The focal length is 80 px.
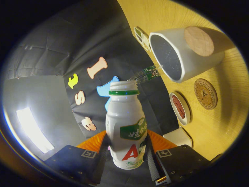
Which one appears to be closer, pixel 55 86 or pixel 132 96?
pixel 132 96

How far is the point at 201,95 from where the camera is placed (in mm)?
135

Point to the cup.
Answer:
(193, 60)

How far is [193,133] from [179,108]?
0.520 ft

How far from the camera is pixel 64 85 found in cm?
124.9

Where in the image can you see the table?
(229, 122)

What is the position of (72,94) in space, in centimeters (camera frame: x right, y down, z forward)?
(-80.7, 0.3, 114.7)

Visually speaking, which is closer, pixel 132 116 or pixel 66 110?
pixel 132 116

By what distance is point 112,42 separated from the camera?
796 millimetres

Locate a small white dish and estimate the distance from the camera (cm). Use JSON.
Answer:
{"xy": [180, 108], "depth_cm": 30.9}

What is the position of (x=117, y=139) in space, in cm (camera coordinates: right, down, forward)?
(-1.0, 6.5, 9.2)

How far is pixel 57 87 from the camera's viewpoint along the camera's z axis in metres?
1.188

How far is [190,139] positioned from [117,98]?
0.433 metres

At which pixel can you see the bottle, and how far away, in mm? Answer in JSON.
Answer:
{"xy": [126, 127], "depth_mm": 89}

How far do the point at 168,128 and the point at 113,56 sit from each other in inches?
38.30

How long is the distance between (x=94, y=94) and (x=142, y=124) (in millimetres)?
934

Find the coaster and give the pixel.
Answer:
(205, 94)

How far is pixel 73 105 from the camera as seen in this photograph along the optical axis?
116.1 cm

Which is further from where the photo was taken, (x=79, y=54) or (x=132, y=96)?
(x=79, y=54)

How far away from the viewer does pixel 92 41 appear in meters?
0.755

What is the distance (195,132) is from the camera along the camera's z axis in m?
0.213

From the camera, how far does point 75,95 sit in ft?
3.642
